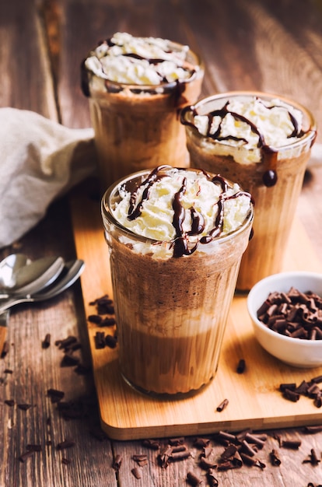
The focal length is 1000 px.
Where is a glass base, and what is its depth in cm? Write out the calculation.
Position in the image: (166, 394)
Endpoints: (124, 381), (204, 390)
Size in pixels = √((204 - 124)² + (390 - 381)²) = 81 px
Actual size ≈ 4.8 cm
Depth = focal length · actual size / size in pixels = 1000 · 4.8 / 81 = 59.3 cm
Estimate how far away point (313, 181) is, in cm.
80.7
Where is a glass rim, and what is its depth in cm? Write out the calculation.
Position in the image: (149, 239)
Endpoints: (101, 204), (250, 224)
Size in pixels = √((250 - 101)² + (224 - 204)²) = 150 px
Actual size ≈ 8.4 cm
Depth = focal length · actual size / size in pixels = 1000 · 8.4 / 150 = 56.0 cm
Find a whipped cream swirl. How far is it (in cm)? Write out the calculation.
Position in the image: (182, 208)
Endpoints: (112, 209), (249, 208)
Size in pixels = √((249 - 112)² + (209 - 208)²) = 137 px
Actual size ≈ 7.6 cm
Depth = focal length · actual size / size in pixels = 1000 · 7.6 / 137 = 55.5 cm
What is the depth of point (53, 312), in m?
0.66
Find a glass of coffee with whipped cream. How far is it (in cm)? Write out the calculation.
Position in the image: (173, 273)
Endpoints: (166, 396), (180, 169)
Size in pixels = √((180 - 166)² + (396 - 169)²) = 227 px
Actual size ≈ 12.9 cm
Depth = focal length · actual size / size in pixels = 1000 · 12.9 / 227 = 56.8 cm
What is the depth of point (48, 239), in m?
0.74
